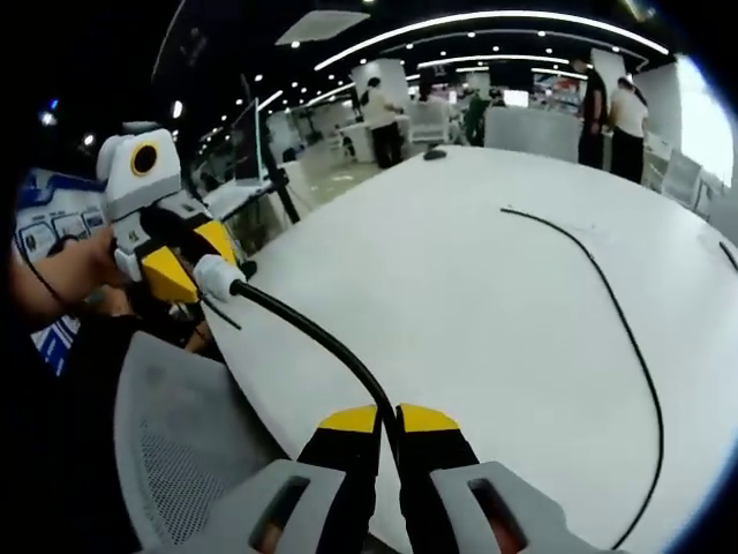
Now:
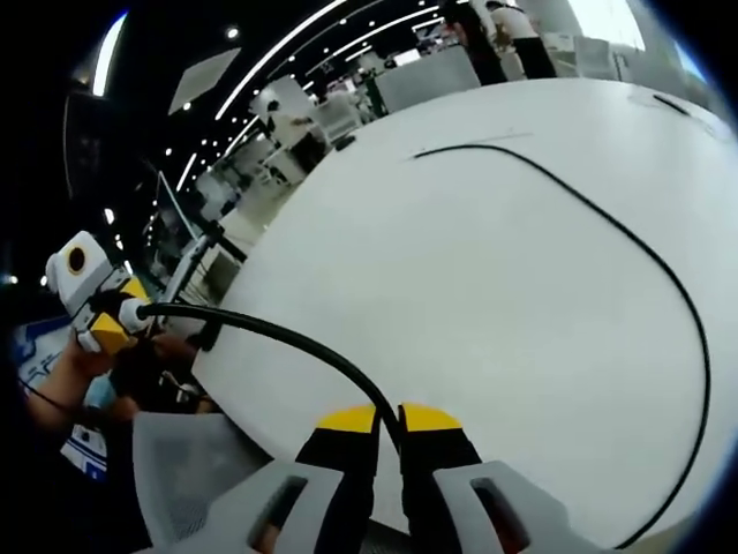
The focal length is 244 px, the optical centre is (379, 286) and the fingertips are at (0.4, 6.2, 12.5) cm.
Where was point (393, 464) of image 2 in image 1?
[392, 464]
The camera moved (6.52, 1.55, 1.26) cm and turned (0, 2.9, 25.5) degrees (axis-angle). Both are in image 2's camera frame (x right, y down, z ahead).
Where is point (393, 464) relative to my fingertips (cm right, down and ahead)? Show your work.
Match in image 1: (392, 464)
Lens distortion: too large to triangulate
Depth by eye ≈ 16.0 cm
Right of the camera ≈ 1.1 cm
Down from the camera ≈ 14.4 cm
From the fingertips = (right, down, depth) - fingertips = (1.1, 14.4, 16.0) - (0.4, 6.2, 12.5) = (0.7, 8.2, 3.5) cm
Between the fingers? no
